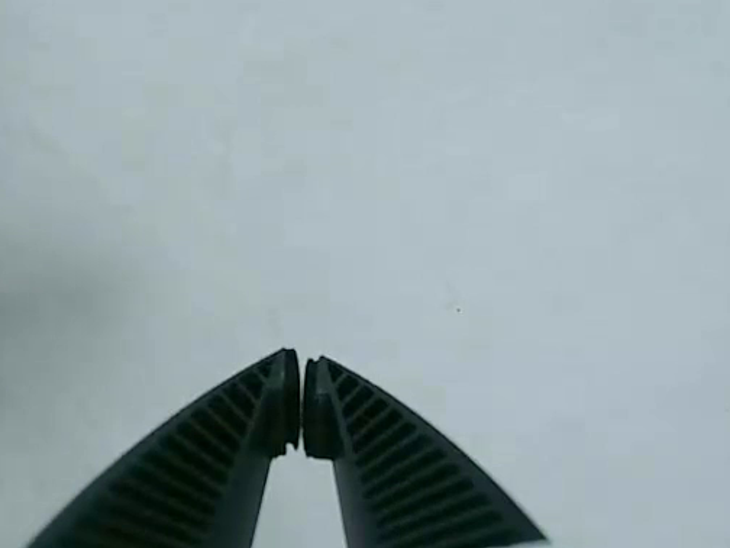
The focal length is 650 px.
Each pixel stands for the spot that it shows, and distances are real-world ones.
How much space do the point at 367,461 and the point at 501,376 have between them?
12.8cm

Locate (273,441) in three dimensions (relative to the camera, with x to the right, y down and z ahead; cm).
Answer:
(-1.7, 3.1, 11.9)

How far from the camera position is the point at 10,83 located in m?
0.182

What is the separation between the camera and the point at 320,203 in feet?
0.664

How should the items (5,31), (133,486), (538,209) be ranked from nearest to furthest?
(133,486) → (5,31) → (538,209)

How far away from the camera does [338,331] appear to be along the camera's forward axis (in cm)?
20.9

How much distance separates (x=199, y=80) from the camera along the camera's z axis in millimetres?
191

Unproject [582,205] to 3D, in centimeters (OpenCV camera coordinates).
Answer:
(7.2, -2.3, 21.9)

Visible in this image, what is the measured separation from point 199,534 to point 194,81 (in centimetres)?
14.2

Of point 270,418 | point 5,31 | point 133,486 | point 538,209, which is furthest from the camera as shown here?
point 538,209

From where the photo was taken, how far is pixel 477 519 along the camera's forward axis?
0.088 meters

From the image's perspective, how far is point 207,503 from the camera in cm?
9.1

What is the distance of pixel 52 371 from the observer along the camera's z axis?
193mm

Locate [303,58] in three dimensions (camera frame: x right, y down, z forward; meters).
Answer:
(-0.018, -0.064, 0.196)

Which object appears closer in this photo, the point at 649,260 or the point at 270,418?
the point at 270,418

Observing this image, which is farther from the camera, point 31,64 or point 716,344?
point 716,344

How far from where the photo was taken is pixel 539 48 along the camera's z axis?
0.685 ft

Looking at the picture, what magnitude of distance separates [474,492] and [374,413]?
1.00 inches

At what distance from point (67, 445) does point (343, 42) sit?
0.148m

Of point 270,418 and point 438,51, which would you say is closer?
point 270,418

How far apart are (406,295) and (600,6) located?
0.357ft

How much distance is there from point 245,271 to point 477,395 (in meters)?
0.088

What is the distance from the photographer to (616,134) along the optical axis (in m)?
0.217
